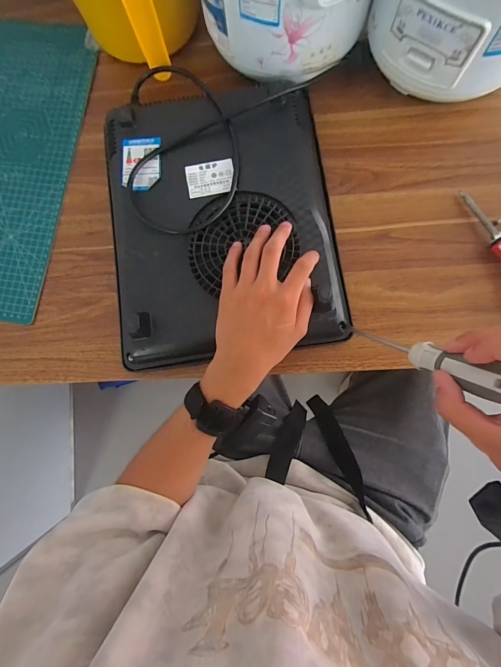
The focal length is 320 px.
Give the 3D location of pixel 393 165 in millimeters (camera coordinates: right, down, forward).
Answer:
(185, -217, 412)

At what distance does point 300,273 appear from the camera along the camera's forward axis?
1.052 ft

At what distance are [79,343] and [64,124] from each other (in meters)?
0.31

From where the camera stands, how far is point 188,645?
0.673ft

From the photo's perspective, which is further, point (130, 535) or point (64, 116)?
point (64, 116)

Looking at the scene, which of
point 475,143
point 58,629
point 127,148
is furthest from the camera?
point 475,143

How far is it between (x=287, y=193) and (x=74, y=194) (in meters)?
0.30

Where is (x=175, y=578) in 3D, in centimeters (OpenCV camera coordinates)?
(-6.0, 19.6, 25.5)

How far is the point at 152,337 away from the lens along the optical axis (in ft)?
1.19

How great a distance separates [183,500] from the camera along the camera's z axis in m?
0.34

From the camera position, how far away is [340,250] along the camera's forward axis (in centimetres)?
39.2

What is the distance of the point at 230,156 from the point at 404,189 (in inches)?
8.84

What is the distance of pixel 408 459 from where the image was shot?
0.51 m

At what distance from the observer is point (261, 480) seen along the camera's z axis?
369 mm

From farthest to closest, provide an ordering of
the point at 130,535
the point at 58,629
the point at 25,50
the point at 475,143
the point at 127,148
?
1. the point at 25,50
2. the point at 475,143
3. the point at 127,148
4. the point at 130,535
5. the point at 58,629

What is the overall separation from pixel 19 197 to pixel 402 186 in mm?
512

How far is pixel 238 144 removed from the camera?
37.1cm

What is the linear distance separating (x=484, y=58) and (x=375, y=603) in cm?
54.0

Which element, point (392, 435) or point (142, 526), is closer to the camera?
point (142, 526)

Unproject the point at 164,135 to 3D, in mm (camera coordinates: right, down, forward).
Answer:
(-102, -233, 376)

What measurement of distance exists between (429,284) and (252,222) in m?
0.23

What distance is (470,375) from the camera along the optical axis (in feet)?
0.71

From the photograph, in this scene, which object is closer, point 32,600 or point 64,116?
point 32,600
